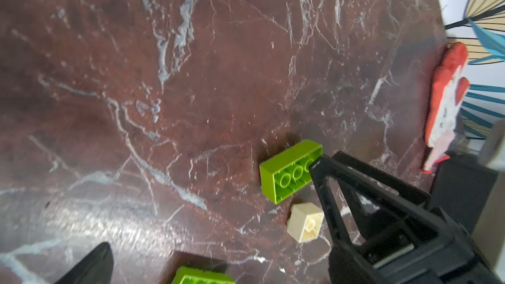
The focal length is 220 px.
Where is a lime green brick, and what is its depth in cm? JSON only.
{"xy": [284, 170], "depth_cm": 20.5}
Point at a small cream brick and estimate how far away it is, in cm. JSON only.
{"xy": [303, 223], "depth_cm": 23.5}
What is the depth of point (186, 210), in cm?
18.2
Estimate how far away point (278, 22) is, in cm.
18.3
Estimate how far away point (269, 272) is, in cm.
26.4
